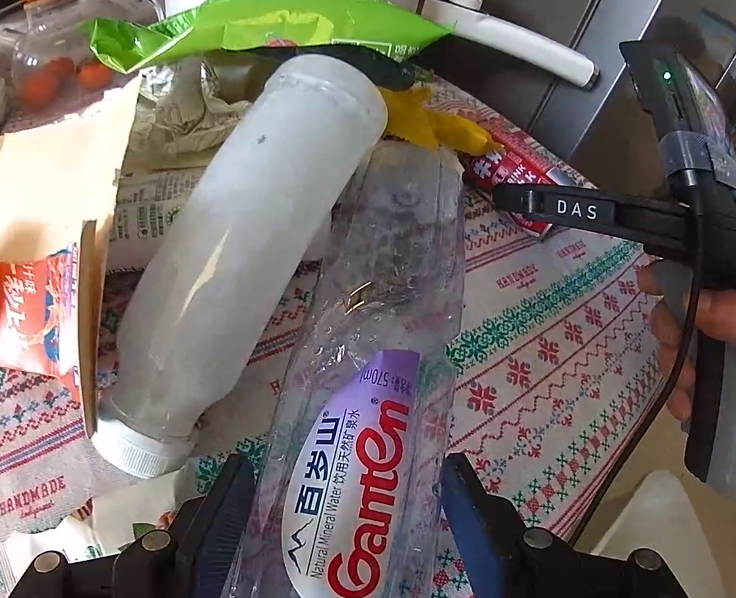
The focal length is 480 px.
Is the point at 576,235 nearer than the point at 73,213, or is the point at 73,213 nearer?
the point at 73,213

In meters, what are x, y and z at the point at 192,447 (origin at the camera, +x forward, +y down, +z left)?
(0.156, 0.059, 0.073)

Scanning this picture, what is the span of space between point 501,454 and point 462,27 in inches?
14.95

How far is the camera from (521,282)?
26.7cm

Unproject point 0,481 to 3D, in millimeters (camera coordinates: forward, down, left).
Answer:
(129, 77, 176)

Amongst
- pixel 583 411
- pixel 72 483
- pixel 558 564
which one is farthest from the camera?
pixel 583 411

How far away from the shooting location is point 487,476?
0.608 ft

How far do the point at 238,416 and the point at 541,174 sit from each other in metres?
0.256

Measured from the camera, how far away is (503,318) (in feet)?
0.805

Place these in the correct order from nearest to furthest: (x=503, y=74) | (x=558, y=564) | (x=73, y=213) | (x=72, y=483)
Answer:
(x=558, y=564) < (x=72, y=483) < (x=73, y=213) < (x=503, y=74)

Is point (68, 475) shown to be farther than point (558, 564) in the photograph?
Yes

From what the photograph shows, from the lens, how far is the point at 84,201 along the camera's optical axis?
0.174 metres

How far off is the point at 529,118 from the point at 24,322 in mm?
604

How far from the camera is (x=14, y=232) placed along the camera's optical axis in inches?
6.35

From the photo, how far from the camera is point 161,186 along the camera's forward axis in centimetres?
19.0

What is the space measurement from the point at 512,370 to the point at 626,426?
87mm

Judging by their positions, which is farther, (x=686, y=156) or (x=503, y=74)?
(x=503, y=74)

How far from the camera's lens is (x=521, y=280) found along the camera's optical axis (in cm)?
26.8

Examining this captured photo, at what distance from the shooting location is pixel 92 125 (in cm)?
17.6

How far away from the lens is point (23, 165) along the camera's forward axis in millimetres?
164

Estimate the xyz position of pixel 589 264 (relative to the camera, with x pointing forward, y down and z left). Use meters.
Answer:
(0.295, -0.032, -0.170)

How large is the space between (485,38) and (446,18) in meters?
0.042

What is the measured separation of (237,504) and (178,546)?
0.077ft
